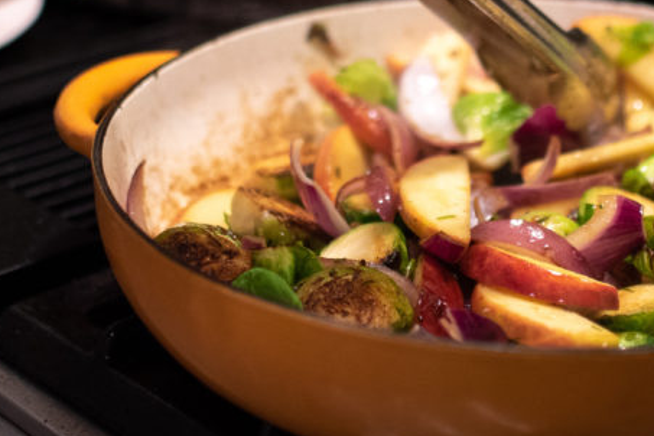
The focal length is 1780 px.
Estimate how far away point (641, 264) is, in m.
0.586
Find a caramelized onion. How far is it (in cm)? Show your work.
Pixel: (534, 243)
Edge pixels: (478, 224), (594, 269)
Size in pixels = √((594 − 478)² + (269 − 224)²) = 124 px
Real size ≈ 4.1 cm
Depth = focal length × real size ÷ size in pixels = 1780 × 4.1 ÷ 124 = 58.9 cm
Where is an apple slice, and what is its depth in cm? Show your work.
Pixel: (536, 277)
Edge pixels: (464, 256), (618, 302)
Size in pixels = √((618 − 464)² + (302 − 256)²) = 161 px
Real size ≈ 5.1 cm
Depth = focal length × real size ÷ size in pixels = 1780 × 5.1 ÷ 161 = 56.4 cm
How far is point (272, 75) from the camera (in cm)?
71.7
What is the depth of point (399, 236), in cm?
60.2
